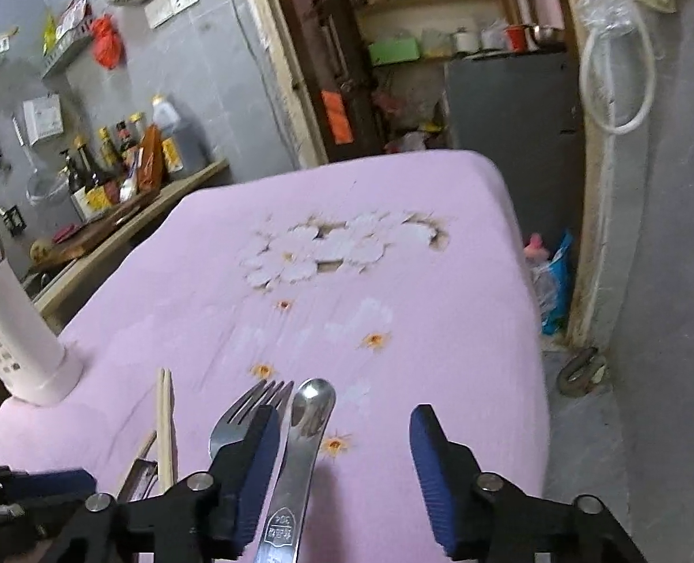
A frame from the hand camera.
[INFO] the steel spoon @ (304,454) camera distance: 0.14 meters
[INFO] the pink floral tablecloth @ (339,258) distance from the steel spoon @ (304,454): 0.17 meters
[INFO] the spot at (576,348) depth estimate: 0.95 meters
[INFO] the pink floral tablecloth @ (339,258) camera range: 0.29 meters
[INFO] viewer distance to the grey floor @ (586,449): 0.70 meters
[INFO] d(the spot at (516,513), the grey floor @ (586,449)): 0.95 meters
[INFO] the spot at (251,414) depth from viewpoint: 0.16 meters
